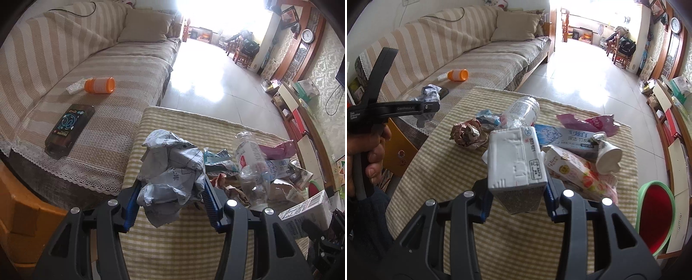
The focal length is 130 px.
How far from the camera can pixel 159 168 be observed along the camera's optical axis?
0.309 feet

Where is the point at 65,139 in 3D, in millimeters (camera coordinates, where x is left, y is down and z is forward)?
(274, -14, 258)

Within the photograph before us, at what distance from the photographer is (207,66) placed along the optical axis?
1.71 meters

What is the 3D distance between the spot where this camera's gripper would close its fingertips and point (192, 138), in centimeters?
16.5

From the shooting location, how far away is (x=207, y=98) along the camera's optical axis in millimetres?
1163

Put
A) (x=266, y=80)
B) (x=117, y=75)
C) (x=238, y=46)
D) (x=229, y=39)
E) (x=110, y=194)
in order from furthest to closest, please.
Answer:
(x=229, y=39)
(x=238, y=46)
(x=266, y=80)
(x=117, y=75)
(x=110, y=194)

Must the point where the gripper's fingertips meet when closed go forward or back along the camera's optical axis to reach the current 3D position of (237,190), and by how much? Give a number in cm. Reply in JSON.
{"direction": "forward", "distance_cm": 3.1}

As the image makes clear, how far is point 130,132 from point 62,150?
0.19m

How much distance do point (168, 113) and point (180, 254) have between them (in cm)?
29.1

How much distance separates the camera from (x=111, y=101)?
0.39 m

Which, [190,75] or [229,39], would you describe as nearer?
[190,75]

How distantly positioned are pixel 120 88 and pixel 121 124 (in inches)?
7.58

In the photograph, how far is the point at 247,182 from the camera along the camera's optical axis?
0.19m

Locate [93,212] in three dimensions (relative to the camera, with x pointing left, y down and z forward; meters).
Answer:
(0.052, 0.044, 0.067)

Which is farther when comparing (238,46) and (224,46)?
(224,46)

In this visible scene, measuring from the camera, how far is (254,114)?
3.911ft

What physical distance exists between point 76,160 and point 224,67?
2396 mm

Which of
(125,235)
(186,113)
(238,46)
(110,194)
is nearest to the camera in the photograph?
(125,235)

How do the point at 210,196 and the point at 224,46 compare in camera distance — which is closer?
the point at 210,196

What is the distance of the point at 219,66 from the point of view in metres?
1.84

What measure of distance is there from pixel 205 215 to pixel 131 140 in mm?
243

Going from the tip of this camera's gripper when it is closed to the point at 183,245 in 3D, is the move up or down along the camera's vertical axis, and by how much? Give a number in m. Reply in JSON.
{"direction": "down", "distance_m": 0.123}

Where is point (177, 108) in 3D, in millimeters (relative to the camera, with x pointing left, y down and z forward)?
(-35, -285, 1004)

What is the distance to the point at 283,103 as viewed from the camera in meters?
1.26

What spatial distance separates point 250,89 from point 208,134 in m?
1.82

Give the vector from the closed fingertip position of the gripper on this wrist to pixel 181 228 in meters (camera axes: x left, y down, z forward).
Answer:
(-0.014, 0.097, 0.050)

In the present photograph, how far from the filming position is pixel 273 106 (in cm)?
144.9
